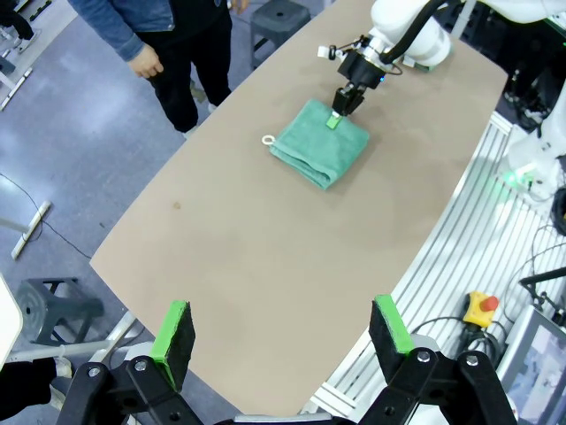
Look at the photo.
Should someone behind the camera, looking the same way, grab the red button located at column 490, row 305 with their left or right hand if they want to reach across their body?
left
Where would you grab the red button located at column 490, row 305, its left or right side, to pull it out toward the nearest side edge of the image?
right
